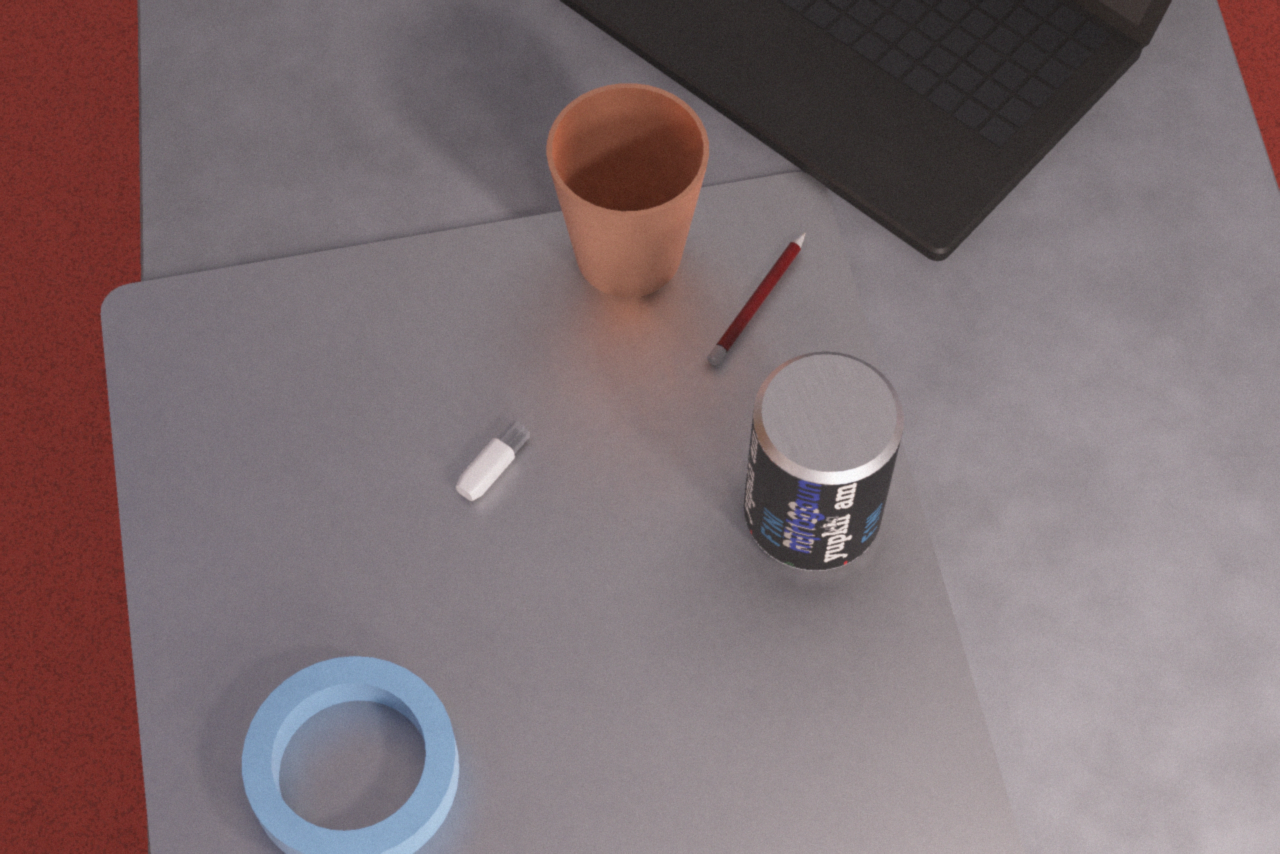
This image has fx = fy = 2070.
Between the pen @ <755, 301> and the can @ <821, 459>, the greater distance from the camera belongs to the pen.
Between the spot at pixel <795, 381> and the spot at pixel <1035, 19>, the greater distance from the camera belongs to the spot at pixel <1035, 19>.
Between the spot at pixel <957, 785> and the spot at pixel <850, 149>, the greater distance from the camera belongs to the spot at pixel <850, 149>.
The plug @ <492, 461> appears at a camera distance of 110.7 cm.
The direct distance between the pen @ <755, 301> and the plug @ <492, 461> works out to 17.7 cm.
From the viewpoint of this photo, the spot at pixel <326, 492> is 111.2 cm away.
